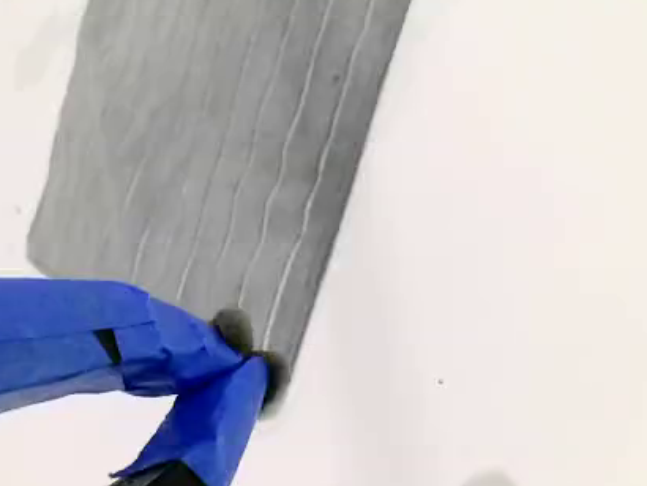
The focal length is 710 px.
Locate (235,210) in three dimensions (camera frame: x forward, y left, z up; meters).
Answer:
(0.351, 0.043, 0.016)

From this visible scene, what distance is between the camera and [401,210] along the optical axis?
277 millimetres

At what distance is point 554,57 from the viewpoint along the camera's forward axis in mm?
243

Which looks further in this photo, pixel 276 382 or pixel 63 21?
pixel 63 21

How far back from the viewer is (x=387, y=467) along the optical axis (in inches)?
10.00

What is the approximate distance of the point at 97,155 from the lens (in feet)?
1.586

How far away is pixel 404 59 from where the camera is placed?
0.295 m

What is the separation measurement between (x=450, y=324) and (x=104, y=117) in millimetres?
328

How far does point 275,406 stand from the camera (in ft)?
1.001

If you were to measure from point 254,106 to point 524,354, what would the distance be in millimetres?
196

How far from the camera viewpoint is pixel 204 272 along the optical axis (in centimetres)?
36.0

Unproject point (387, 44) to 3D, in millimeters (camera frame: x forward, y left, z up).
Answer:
(302, -26, 81)

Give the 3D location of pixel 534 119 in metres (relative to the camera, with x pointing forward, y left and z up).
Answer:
(0.243, -0.070, 0.041)

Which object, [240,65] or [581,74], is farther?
[240,65]

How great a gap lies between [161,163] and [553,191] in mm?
251

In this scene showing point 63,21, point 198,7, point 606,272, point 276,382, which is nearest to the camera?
point 606,272

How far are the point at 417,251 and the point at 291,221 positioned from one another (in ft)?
0.240

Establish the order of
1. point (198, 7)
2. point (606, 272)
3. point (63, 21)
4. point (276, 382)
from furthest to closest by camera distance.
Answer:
point (63, 21) → point (198, 7) → point (276, 382) → point (606, 272)

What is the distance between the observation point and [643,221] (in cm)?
20.8

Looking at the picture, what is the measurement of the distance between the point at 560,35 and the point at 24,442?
0.414 meters

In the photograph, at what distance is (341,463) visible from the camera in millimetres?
270

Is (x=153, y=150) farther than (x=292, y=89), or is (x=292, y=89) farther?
(x=153, y=150)

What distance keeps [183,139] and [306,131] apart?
10.6 centimetres
